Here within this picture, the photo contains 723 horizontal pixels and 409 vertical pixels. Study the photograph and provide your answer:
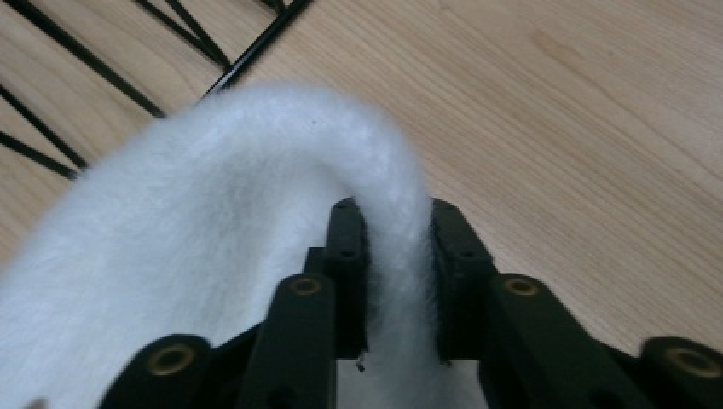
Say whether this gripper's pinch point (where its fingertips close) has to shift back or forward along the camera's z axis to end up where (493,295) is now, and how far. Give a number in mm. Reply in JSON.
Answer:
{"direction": "back", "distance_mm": 45}

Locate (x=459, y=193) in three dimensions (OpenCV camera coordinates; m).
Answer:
(0.035, -0.004, 0.131)

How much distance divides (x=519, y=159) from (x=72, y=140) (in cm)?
17.0

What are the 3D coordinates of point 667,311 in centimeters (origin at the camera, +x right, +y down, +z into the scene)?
(10.0, 3.5, 12.0)

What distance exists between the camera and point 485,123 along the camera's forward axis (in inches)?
5.33

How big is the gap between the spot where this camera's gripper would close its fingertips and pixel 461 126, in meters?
0.050

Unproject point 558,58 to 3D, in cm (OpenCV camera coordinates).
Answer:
(7.4, -5.5, 13.9)

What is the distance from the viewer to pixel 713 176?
127 millimetres

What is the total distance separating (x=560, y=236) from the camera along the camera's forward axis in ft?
0.414

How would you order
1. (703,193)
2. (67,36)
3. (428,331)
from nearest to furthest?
(428,331) < (703,193) < (67,36)

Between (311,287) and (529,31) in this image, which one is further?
(529,31)

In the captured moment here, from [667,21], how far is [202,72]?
0.180m

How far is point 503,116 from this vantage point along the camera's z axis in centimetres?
13.5

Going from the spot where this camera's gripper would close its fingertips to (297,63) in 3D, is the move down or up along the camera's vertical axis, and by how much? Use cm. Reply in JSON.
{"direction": "up", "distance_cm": 6.1}

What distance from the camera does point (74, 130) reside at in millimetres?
144

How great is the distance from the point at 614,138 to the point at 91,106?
199 mm

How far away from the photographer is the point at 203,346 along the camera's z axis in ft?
0.188

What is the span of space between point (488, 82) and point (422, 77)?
25 mm

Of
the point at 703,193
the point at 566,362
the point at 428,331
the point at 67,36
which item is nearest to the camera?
the point at 566,362

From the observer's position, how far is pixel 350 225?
90 millimetres

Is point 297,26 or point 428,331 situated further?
point 297,26

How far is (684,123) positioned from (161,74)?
0.197 m

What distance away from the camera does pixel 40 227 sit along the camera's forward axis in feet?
0.366

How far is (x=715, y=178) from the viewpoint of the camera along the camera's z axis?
0.127 metres

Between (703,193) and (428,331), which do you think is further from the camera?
(703,193)

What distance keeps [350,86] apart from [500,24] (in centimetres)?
6.3

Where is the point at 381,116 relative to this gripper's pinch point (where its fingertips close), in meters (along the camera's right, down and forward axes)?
(-0.001, -0.038, 0.023)
